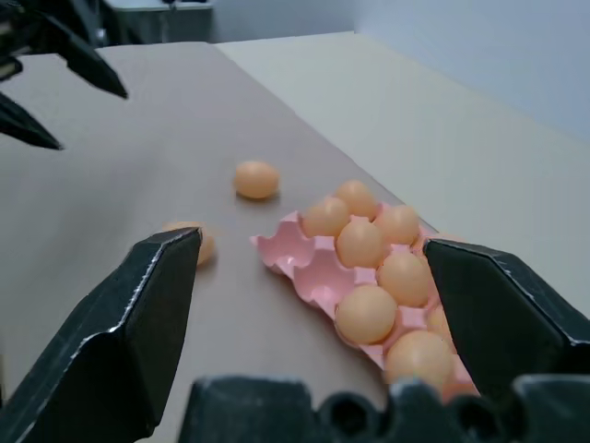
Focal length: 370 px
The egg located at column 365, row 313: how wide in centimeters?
4.2

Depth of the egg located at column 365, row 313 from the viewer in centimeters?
24.5

